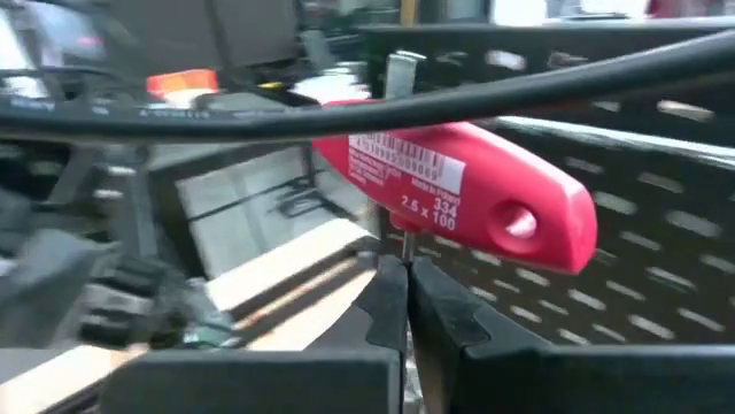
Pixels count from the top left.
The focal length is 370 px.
Prompt: The point at 681,38 closer than 24 cm to the lens? Answer in JSON.
Response: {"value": true}

Prompt: The point at 693,73 closer than 3.5 cm to the lens? Answer in JSON.
Response: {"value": false}

Prompt: The point at 702,300 closer than 20 cm to the lens? Answer in JSON.
Response: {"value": true}

